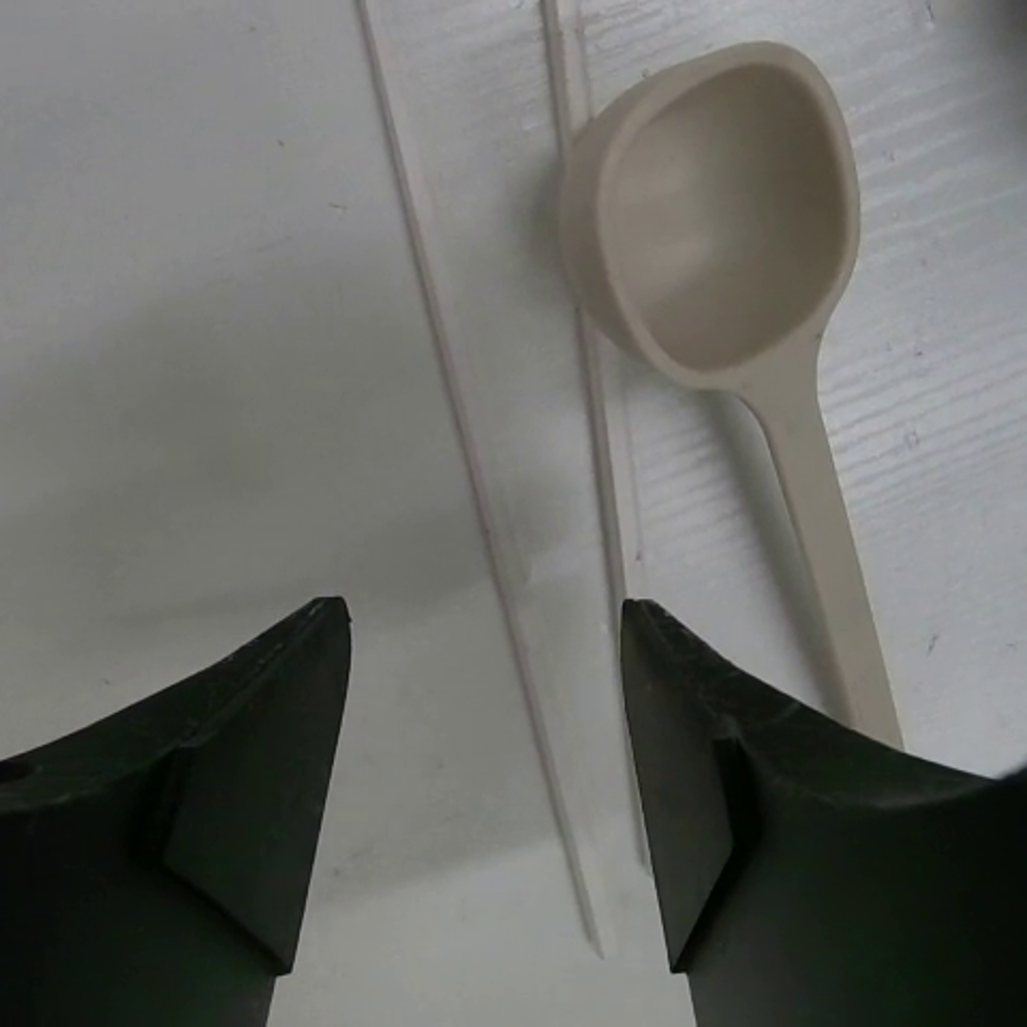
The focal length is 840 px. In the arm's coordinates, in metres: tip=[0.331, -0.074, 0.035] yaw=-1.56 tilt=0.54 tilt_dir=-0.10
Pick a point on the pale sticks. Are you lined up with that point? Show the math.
Pale sticks: pixel (471, 471)
Going straight down, the gripper lands at: (475, 565)
Gap right in the image: about 0.000 m
Gap up in the image: about 0.020 m
Image right, in the arm's axes = (cos(yaw), sin(yaw)) = (cos(-1.56), sin(-1.56)) = (0.011, -1.000)
Image up, in the arm's axes = (-sin(yaw), cos(yaw)) = (1.000, 0.011)
Move = gap right * image right + gap up * image up = 0.000 * (0.011, -1.000) + 0.020 * (1.000, 0.011) = (0.020, 0.000) m
Target = tip + move = (0.331, -0.074) + (0.020, 0.000) = (0.351, -0.074) m
Distance to move = sqrt(0.020^2 + 0.000^2) = 0.02000 m
Lined up (within 0.02 m)? 0.02000 >= 0.02, so no
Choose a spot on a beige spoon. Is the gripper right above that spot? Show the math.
Beige spoon: pixel (717, 215)
Going straight down, the gripper lands at: (475, 565)
Gap right in the image: about 0.044 m
Gap up in the image: about 0.067 m
Image right, in the arm's axes = (cos(yaw), sin(yaw)) = (cos(-1.56), sin(-1.56)) = (0.011, -1.000)
Image up, in the arm's axes = (-sin(yaw), cos(yaw)) = (1.000, 0.011)
Move = gap right * image right + gap up * image up = 0.044 * (0.011, -1.000) + 0.067 * (1.000, 0.011) = (0.067, -0.043) m
Target = tip + move = (0.331, -0.074) + (0.067, -0.043) = (0.398, -0.117) m
Distance to move = sqrt(0.067^2 + (-0.043)^2) = 0.080 m
Lined up (within 0.02 m)? 0.080 >= 0.02, so no
